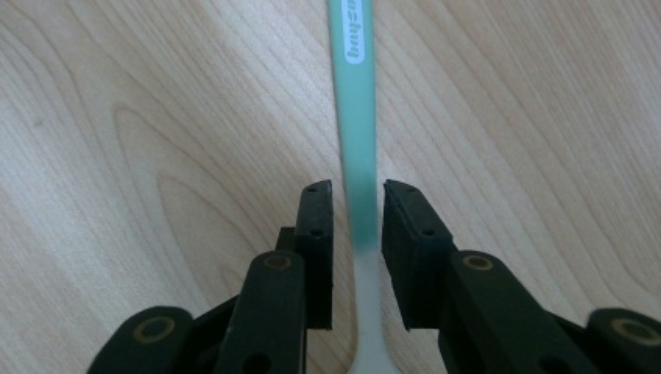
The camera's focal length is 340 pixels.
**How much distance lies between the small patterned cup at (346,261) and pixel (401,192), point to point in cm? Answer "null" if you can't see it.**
null

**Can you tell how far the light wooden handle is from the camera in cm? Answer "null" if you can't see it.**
null

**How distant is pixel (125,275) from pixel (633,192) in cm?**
The vector from pixel (633,192) to pixel (125,275) has a length of 19.5 centimetres.

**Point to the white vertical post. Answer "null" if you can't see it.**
null

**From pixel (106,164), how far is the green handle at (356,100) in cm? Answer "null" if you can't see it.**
Going straight from pixel (106,164) to the green handle at (356,100) covers 9.1 centimetres.

